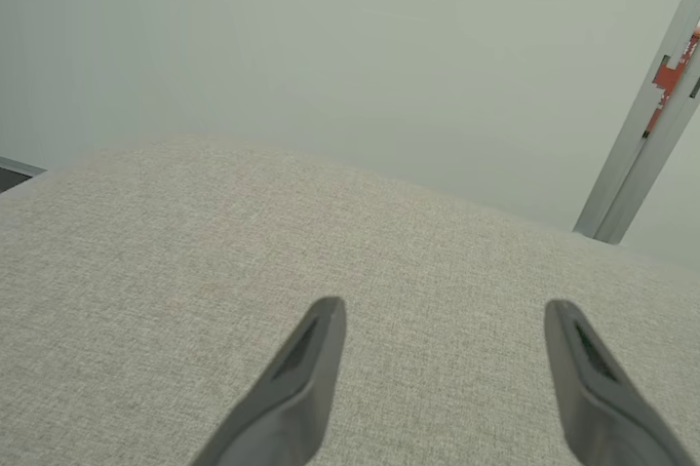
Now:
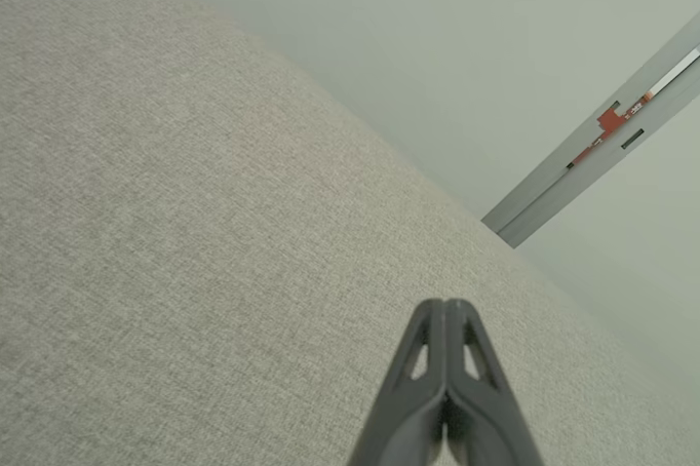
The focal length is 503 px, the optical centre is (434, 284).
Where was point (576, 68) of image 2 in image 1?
[610, 41]
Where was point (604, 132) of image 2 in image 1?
[665, 90]
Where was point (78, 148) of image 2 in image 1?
[184, 319]
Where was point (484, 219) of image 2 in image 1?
[577, 224]
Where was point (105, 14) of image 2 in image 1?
[175, 194]
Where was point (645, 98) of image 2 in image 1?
[695, 35]
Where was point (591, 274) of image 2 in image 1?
out of view
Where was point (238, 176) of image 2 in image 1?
[323, 286]
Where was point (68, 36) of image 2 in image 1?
[151, 226]
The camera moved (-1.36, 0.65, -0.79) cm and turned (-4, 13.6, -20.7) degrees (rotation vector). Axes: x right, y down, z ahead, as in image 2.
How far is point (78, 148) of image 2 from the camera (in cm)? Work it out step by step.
Same point in image 1: (184, 319)
Lens distortion: too large to triangulate
Depth ~ 21.1 cm
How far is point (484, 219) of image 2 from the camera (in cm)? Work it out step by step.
Same point in image 1: (577, 224)
Lens distortion: small
Corrected for the turn = (577, 224) rotated by (4, -13.6, 20.7) degrees = (475, 224)
Parallax in x = 475 - 484 = -9 px, too small to triangulate
Depth ~ 79.7 cm
